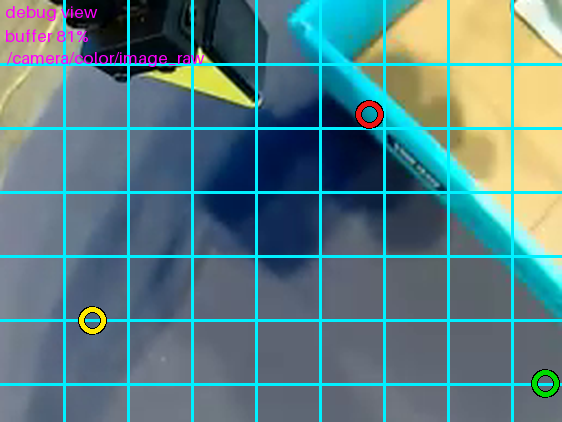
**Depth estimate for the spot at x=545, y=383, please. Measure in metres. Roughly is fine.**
The spot at x=545, y=383 sits about 0.35 m away.

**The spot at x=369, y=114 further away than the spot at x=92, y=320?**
no

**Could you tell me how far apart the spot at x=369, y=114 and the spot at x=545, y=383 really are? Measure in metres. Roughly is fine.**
Close to 0.29 m.

